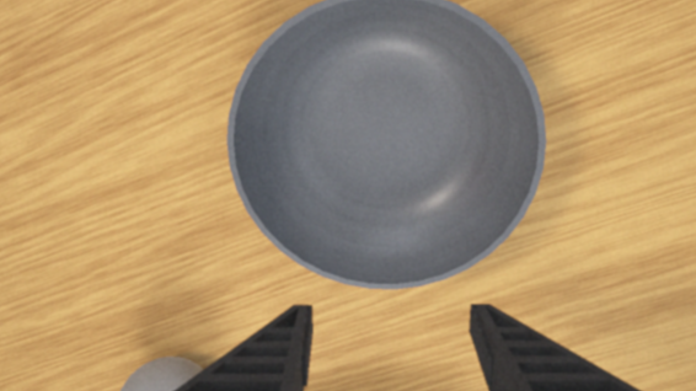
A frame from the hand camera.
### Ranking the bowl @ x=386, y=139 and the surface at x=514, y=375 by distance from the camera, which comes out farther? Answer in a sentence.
In terms of distance to the camera, between the bowl @ x=386, y=139 and the surface at x=514, y=375 the larger belongs to the bowl @ x=386, y=139.

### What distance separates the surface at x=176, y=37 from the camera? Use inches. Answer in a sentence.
Along the camera's viewing axis, the surface at x=176, y=37 is 11.4 inches out.

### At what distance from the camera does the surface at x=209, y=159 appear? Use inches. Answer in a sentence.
The z-distance from the camera to the surface at x=209, y=159 is 12.4 inches.

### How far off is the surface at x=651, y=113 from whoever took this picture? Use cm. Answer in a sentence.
The depth of the surface at x=651, y=113 is 28.5 centimeters.

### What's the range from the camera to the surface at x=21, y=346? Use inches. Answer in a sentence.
The distance from the camera to the surface at x=21, y=346 is 14.8 inches.

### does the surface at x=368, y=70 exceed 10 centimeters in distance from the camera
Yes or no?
yes

